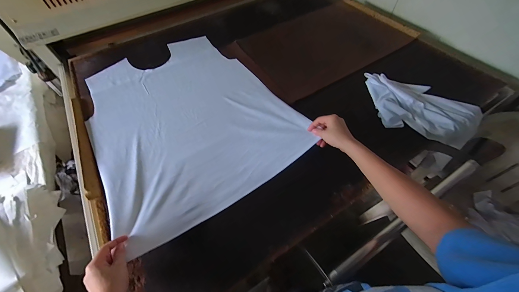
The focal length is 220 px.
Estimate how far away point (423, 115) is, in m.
0.652
